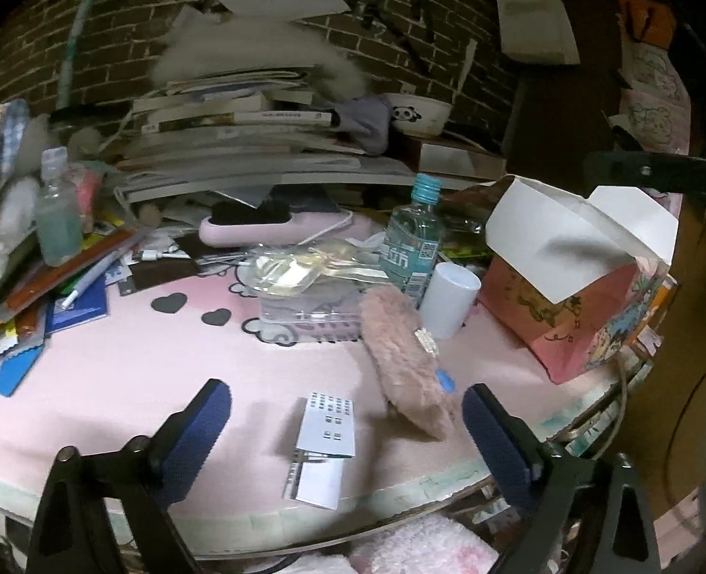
I'd like the distance from the camera to the folded paper card. Report lengths in centimeters.
Answer: roughly 12.2 cm
how far away is the spot at pixel (500, 171) from the spot at pixel (304, 374)
Report lengths in centimeters.
Answer: roughly 42.7 cm
Where in the image can you see a pink paper bag?
Answer: (579, 281)
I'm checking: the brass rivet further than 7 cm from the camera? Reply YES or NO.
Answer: brass rivet not visible
Estimate the true distance between the spot at pixel (421, 290) and the spot at pixel (415, 141). Report lengths in centimeters.
Answer: roughly 25.1 cm
